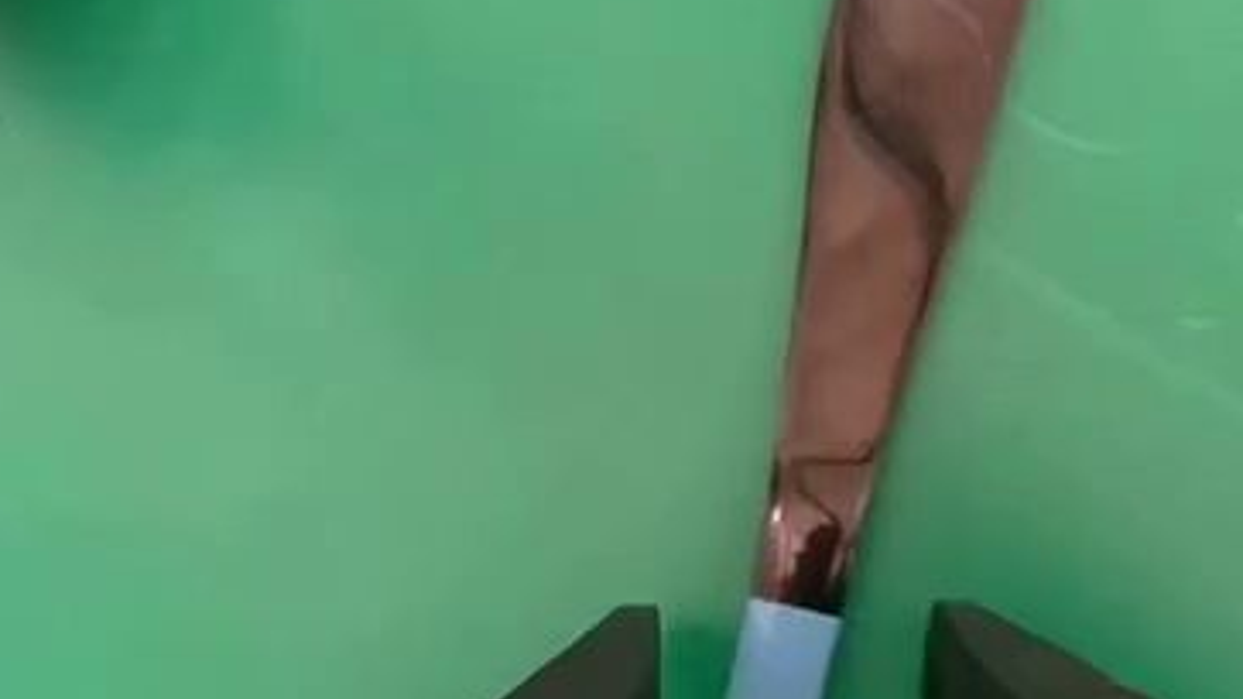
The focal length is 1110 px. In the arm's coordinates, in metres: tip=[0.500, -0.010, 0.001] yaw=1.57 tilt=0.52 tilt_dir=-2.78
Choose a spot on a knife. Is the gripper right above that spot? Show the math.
Knife: at (898, 162)
Going straight down, the gripper lands at: (820, 657)
Gap right in the picture ≈ 0.008 m
Gap up in the picture ≈ 0.049 m
Picture right, in the arm's axes = (cos(yaw), sin(yaw)) = (cos(1.57), sin(1.57)) = (0.001, 1.000)
Picture up, in the arm's axes = (-sin(yaw), cos(yaw)) = (-1.000, 0.001)
Move = gap right × picture right + gap up × picture up = 0.008 × (0.001, 1.000) + 0.049 × (-1.000, 0.001) = (-0.049, 0.008) m
Target = tip + move = (0.500, -0.010) + (-0.049, 0.008) = (0.451, -0.002) m
Length of the move = √((-0.049)² + 0.008²) = 0.050 m
Lined up (within 0.02 m)? 0.050 ≥ 0.02, so no
